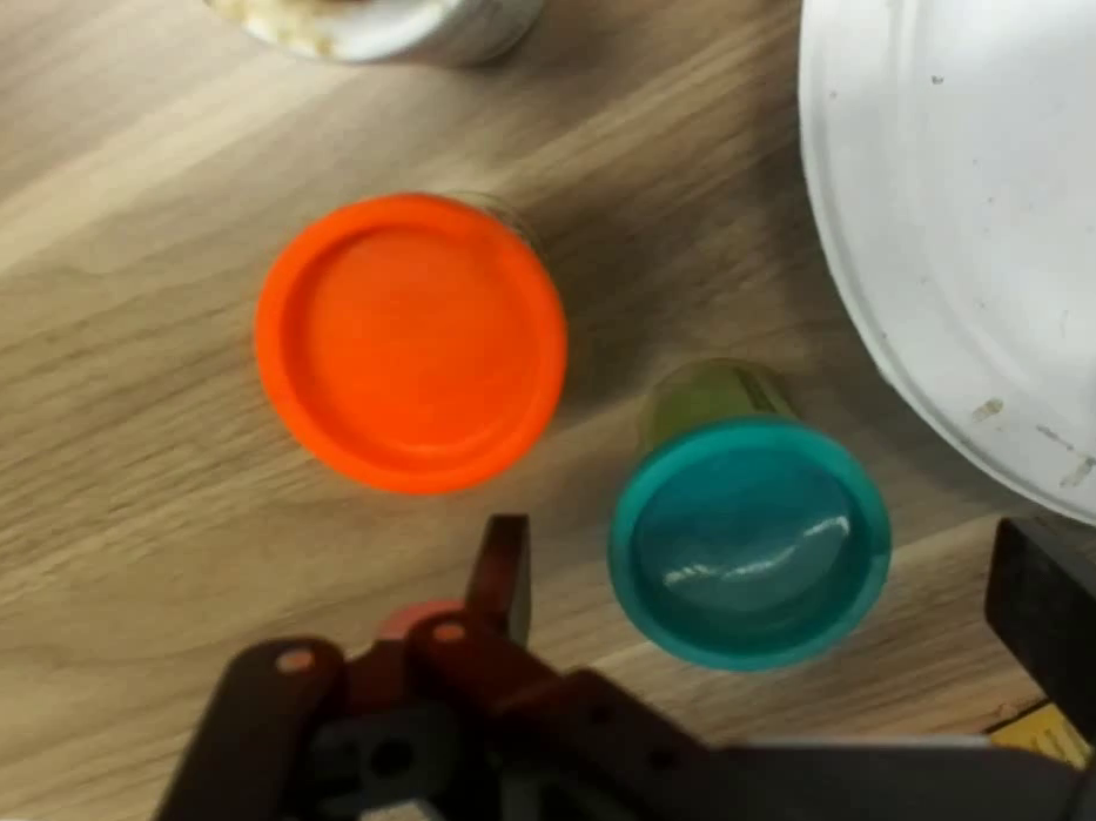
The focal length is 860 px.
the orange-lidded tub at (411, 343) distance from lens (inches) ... 5.7
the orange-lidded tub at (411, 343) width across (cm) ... 5.1
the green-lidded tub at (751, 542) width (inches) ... 2.0
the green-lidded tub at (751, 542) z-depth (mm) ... 159
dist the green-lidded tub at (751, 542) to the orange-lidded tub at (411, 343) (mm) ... 71
